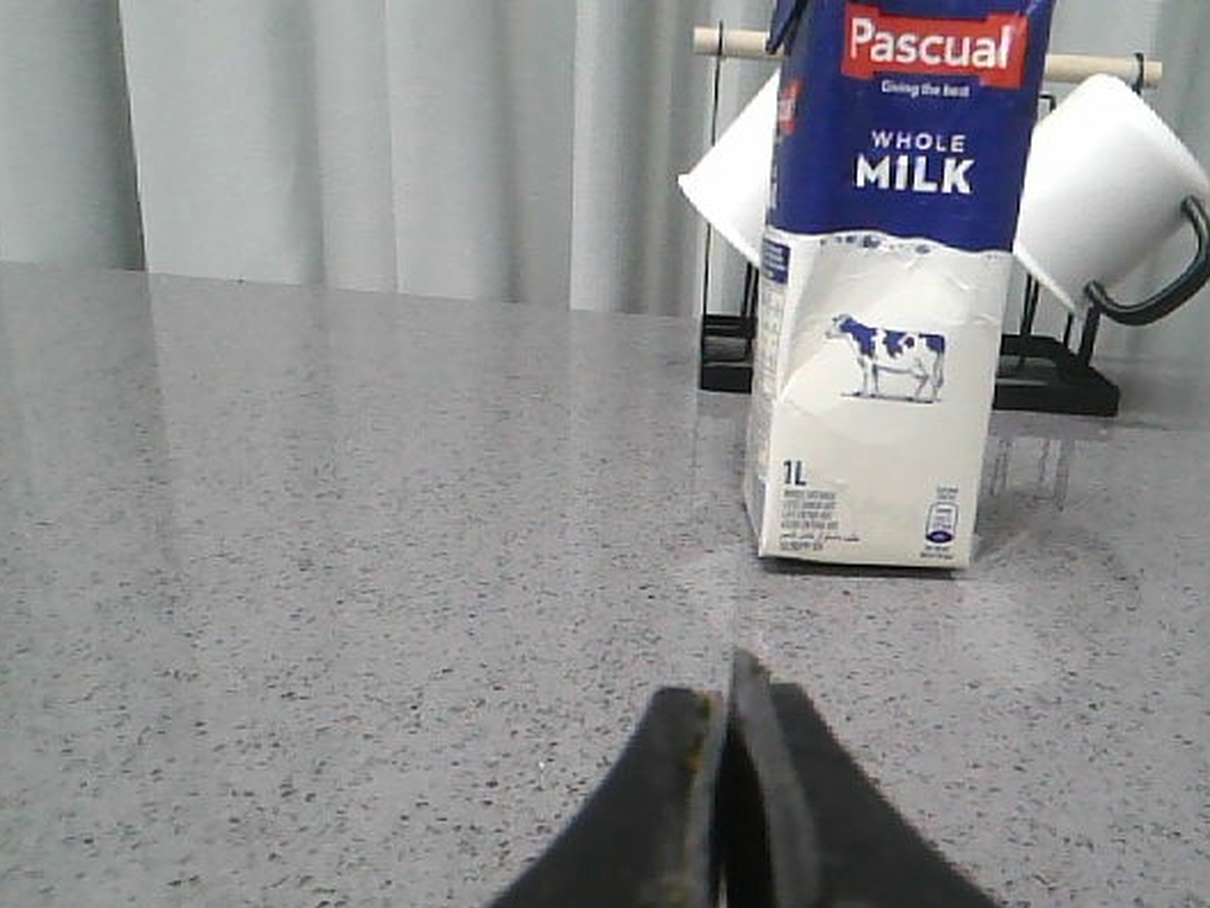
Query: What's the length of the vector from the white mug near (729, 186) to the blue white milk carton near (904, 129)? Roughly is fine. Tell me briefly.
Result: Looks like 215 millimeters.
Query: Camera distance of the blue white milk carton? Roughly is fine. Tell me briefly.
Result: Maybe 336 millimeters.
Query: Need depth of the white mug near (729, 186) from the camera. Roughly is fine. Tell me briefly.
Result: The white mug near (729, 186) sits about 542 millimeters away.
